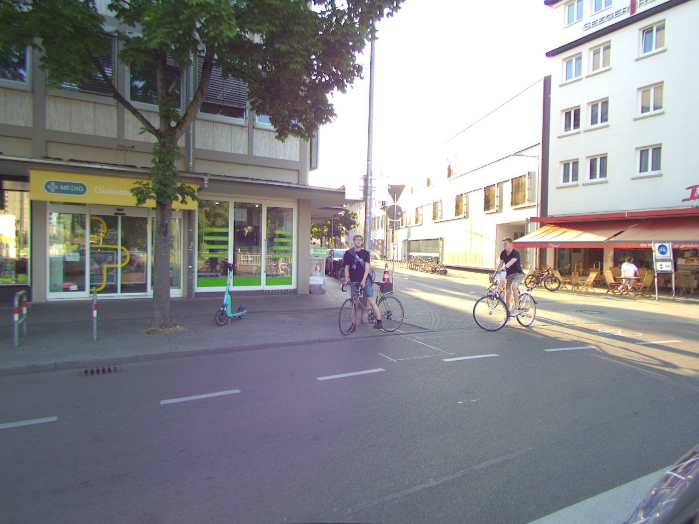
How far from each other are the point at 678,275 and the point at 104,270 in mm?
21260

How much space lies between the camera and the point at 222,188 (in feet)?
39.6

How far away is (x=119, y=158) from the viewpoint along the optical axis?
1135 cm

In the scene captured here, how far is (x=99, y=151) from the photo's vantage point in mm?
11118

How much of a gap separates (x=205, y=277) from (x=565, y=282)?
16622 mm

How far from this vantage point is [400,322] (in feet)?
28.9

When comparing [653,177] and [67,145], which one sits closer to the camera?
[67,145]

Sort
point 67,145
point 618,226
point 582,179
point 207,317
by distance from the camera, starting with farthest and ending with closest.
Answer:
1. point 582,179
2. point 618,226
3. point 67,145
4. point 207,317

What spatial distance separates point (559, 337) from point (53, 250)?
39.1ft

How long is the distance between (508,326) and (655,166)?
17.8m

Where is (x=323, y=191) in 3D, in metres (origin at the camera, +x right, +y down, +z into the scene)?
(-0.76, -1.98, 12.56)

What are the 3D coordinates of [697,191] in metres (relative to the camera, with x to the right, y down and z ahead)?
(14.24, -2.78, 18.33)

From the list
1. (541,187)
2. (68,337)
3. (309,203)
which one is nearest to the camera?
(68,337)

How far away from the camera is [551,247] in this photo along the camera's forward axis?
25.7 m

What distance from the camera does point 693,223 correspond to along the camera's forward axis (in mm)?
18845

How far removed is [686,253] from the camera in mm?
19732

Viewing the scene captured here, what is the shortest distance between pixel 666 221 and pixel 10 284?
24.6 meters

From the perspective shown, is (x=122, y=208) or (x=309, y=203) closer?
(x=122, y=208)

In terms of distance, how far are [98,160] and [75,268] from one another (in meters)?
3.28

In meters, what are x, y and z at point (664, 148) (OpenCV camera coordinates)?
(14.94, -5.19, 21.20)

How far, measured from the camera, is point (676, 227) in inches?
744

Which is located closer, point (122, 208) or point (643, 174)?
point (122, 208)

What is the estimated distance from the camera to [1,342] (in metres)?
6.60
